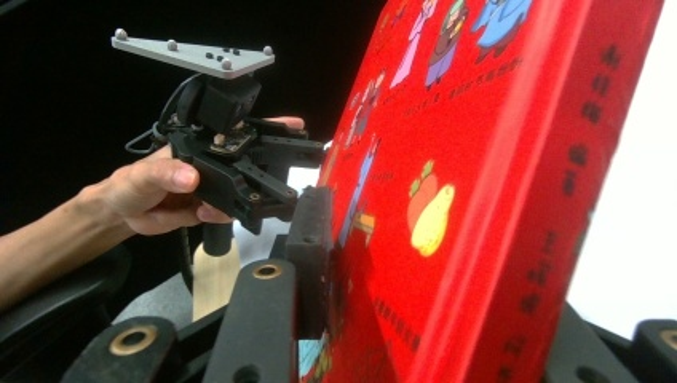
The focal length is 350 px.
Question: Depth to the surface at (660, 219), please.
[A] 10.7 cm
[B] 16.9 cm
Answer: [B] 16.9 cm

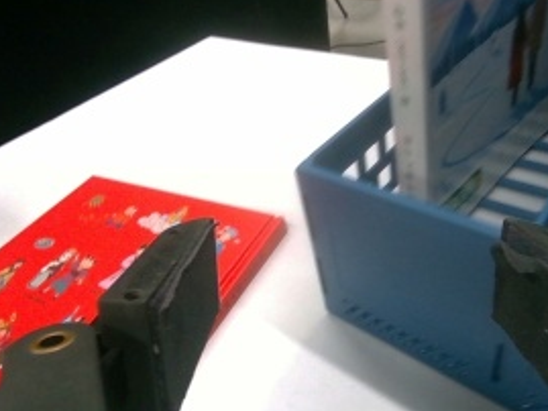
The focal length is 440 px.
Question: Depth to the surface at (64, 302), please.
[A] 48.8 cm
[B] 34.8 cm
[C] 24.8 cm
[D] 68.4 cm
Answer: [C] 24.8 cm

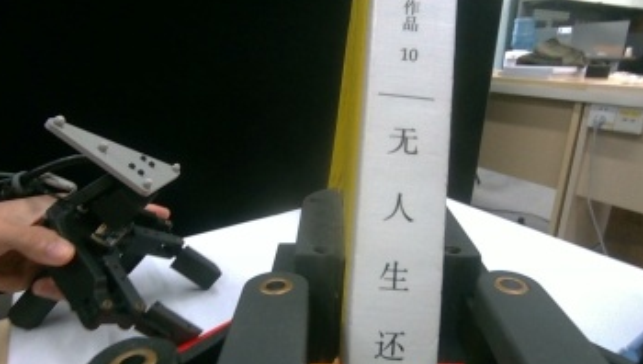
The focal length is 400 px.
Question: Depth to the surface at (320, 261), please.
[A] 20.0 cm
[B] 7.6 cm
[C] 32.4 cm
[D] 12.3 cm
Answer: [B] 7.6 cm

